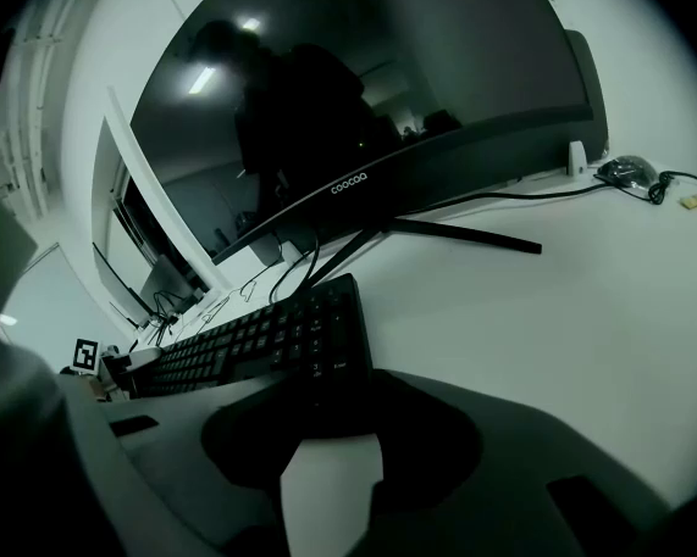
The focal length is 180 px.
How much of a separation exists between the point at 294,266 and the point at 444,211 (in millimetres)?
303

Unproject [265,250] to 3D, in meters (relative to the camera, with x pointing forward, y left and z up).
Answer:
(0.407, 0.194, 0.066)

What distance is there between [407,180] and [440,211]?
0.069m

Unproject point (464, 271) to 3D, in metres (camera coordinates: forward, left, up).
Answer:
(0.166, -0.113, 0.007)

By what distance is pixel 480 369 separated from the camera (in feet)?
0.318

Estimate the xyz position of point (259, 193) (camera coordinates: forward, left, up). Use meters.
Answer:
(0.221, 0.118, 0.115)

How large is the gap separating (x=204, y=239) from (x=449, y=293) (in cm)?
39.7

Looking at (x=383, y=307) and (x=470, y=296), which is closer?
(x=470, y=296)

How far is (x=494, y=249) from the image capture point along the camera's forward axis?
16.6 cm

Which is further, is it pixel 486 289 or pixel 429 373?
pixel 486 289

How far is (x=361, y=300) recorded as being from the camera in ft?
0.673

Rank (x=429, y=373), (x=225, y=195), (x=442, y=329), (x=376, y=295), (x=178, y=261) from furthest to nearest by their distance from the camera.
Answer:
1. (x=178, y=261)
2. (x=225, y=195)
3. (x=376, y=295)
4. (x=442, y=329)
5. (x=429, y=373)

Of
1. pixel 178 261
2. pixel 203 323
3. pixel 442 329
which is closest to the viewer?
pixel 442 329

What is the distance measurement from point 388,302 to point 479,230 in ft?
0.429

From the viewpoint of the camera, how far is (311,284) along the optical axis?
0.272m

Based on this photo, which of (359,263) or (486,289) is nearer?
(486,289)

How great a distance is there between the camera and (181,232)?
55.9 centimetres

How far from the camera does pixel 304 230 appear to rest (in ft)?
1.188

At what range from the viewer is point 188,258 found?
62.4 centimetres

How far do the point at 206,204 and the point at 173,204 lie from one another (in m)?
0.103

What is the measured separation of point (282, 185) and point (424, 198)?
0.213 meters

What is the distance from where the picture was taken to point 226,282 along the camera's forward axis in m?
0.699

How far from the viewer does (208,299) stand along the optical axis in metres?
0.568
